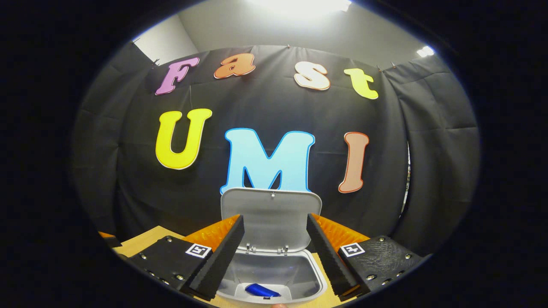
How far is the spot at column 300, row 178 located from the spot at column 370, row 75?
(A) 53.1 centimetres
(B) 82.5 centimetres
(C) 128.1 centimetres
B
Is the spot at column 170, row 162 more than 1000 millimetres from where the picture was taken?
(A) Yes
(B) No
B
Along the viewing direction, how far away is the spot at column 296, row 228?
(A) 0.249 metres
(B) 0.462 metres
A
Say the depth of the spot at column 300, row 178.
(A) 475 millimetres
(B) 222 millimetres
A
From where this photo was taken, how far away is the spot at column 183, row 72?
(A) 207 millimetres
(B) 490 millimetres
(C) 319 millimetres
B
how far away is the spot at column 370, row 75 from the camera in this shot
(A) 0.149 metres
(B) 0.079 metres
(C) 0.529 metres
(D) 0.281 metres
C
